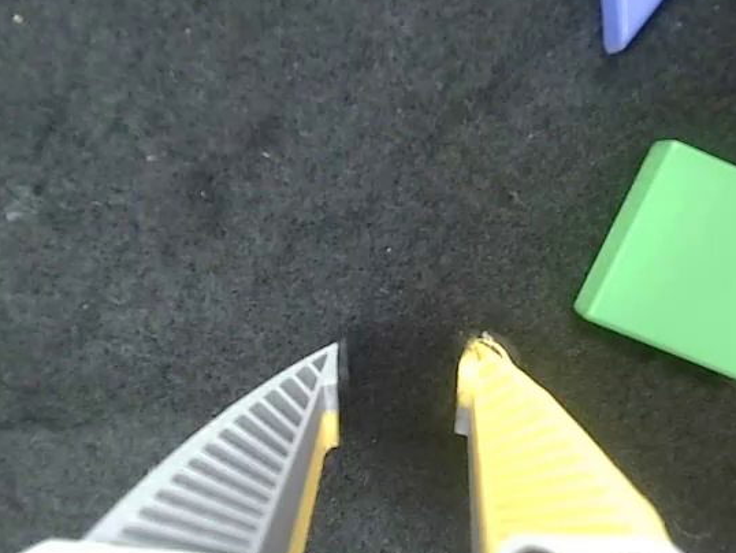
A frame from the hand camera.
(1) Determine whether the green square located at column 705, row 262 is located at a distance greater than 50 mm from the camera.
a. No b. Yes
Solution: b
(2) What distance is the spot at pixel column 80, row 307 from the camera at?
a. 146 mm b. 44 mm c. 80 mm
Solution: a
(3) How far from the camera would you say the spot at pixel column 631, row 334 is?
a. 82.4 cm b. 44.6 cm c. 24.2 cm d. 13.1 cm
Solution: d
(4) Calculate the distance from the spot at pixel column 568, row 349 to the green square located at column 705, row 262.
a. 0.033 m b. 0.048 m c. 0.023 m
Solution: a
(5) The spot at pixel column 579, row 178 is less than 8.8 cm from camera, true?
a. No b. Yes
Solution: a
